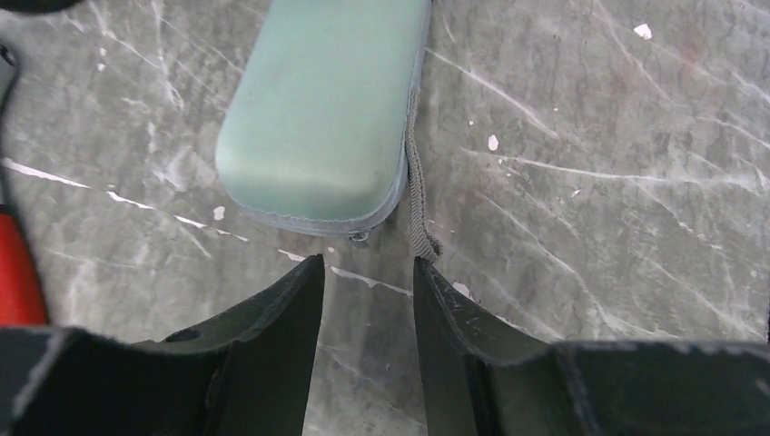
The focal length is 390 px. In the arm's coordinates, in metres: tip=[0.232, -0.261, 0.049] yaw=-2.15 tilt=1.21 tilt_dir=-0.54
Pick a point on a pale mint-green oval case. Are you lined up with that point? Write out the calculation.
Pale mint-green oval case: at (311, 158)
Where the gripper would land if lowered straight down: (377, 282)
Error right in the picture: about -0.017 m
Error up in the picture: about 0.031 m
Picture right, in the arm's axes = (cos(yaw), sin(yaw)) = (cos(-2.15), sin(-2.15)) = (-0.547, -0.837)
Picture up, in the arm's axes = (-sin(yaw), cos(yaw)) = (0.837, -0.547)
Move = error right * picture right + error up * picture up = -0.017 * (-0.547, -0.837) + 0.031 * (0.837, -0.547) = (0.035, -0.003) m
Target = tip + move = (0.232, -0.261) + (0.035, -0.003) = (0.267, -0.264) m
Length of the move = sqrt(0.035^2 + (-0.003)^2) = 0.035 m
Lined up (within 0.02 m)? 0.035 >= 0.02, so no
